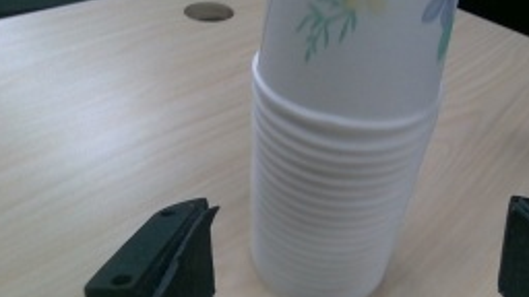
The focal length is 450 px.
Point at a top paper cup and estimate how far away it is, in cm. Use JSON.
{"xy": [360, 11], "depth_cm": 12.5}
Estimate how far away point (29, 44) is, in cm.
36.7
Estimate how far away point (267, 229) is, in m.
0.20
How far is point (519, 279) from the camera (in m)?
0.09
